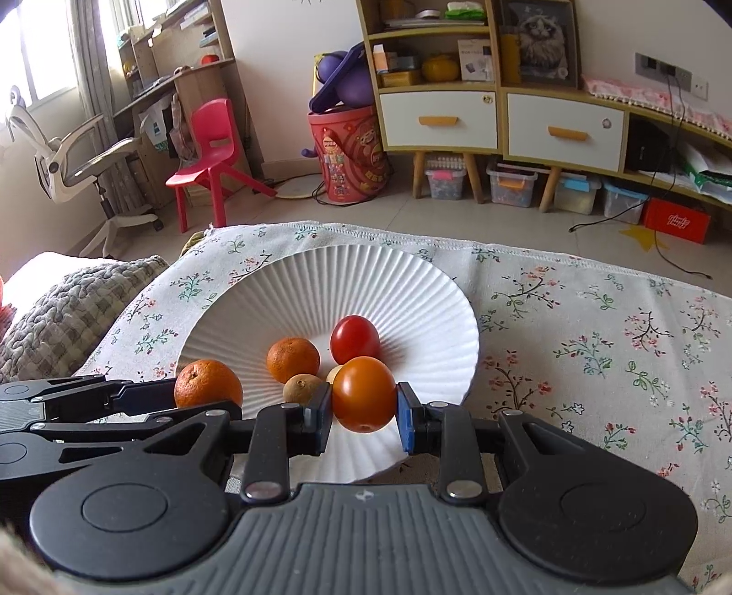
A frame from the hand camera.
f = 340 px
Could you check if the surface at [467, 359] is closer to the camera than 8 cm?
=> No.
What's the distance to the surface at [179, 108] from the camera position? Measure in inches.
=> 45.2 in.
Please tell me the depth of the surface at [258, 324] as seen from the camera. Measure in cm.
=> 26.6 cm.
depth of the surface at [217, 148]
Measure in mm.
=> 1251 mm.
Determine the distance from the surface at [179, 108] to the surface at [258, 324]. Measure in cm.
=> 146.0 cm.
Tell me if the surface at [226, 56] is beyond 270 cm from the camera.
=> No.
